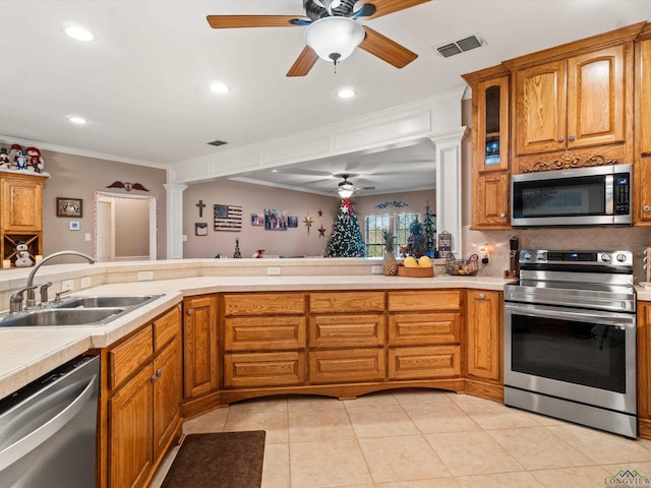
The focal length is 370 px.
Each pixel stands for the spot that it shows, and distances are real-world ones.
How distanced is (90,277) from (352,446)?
207 cm

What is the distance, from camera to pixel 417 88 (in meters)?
3.39

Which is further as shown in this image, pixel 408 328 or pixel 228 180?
pixel 228 180

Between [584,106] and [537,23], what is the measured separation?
68 centimetres

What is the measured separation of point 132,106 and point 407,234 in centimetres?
694

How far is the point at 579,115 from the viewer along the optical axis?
264cm

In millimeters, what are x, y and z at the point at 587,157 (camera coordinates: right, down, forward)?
(1856, -616, 2609)

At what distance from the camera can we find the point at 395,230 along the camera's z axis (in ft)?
31.9

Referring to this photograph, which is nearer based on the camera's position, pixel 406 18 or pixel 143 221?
pixel 406 18

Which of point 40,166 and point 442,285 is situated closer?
point 442,285

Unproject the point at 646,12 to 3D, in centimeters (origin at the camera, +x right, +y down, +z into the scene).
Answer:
(198, -143, 228)

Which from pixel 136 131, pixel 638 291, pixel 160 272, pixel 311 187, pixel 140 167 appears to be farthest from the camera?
pixel 311 187

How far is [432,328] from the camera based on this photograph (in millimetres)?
2893

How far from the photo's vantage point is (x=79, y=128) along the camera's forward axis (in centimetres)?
458

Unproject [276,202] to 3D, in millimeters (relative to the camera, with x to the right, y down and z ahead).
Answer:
(-1162, -970, 8672)

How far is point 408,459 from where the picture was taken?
205cm

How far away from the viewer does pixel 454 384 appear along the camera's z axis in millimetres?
2924

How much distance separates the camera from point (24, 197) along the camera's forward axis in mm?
4812

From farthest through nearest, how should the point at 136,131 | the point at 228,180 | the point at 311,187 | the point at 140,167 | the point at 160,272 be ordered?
1. the point at 311,187
2. the point at 228,180
3. the point at 140,167
4. the point at 136,131
5. the point at 160,272

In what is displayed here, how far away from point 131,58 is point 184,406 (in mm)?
2624

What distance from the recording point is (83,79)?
3221 millimetres

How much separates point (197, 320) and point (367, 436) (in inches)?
53.4

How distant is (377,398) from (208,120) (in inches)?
138
